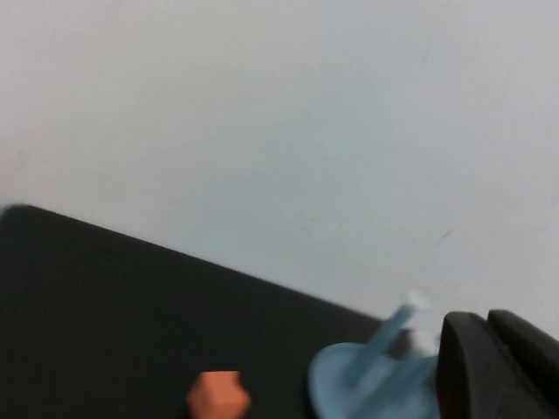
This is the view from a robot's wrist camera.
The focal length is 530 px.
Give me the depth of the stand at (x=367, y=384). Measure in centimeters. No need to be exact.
Around 65 centimeters.
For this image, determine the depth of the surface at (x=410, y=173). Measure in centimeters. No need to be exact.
It's 71 centimeters away.
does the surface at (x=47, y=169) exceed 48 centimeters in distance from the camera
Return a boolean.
True
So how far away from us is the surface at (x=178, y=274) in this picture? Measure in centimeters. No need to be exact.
About 70 centimeters.
